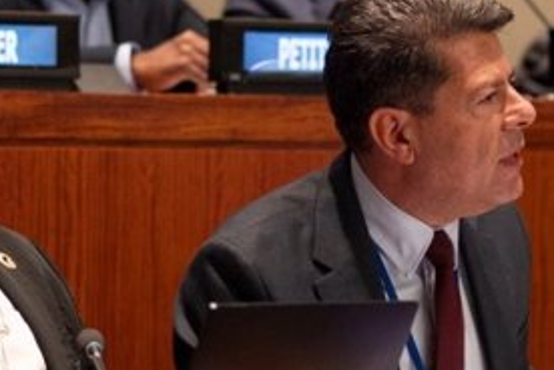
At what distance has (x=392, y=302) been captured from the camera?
3790 millimetres

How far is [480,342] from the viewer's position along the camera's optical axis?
4.86 metres

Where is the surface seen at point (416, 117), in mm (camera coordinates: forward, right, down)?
(4858, 186, -90)

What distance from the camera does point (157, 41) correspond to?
25.1 feet

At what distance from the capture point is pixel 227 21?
6059mm

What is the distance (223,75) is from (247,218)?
133 centimetres

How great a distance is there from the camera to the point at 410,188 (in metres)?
4.84

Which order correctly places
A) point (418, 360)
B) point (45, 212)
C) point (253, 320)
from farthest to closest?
point (45, 212)
point (418, 360)
point (253, 320)

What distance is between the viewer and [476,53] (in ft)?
16.0

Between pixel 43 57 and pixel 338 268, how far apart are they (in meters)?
1.31

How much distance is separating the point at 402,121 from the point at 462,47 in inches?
5.1

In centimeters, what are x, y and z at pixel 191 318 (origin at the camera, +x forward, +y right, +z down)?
(467, -11, 17)

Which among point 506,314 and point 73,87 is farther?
point 73,87

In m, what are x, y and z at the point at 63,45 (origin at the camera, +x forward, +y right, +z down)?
(5.90, -0.34, -0.22)

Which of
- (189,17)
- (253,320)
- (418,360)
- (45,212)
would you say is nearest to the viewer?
(253,320)

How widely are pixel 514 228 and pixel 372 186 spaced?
345 mm

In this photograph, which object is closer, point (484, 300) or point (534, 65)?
point (484, 300)

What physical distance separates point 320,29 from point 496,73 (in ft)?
4.06

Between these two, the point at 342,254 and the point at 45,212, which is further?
the point at 45,212

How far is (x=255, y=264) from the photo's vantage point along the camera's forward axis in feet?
15.2

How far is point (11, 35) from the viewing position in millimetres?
5833

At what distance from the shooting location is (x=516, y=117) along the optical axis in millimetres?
4913

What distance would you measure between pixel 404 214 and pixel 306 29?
1.30 meters
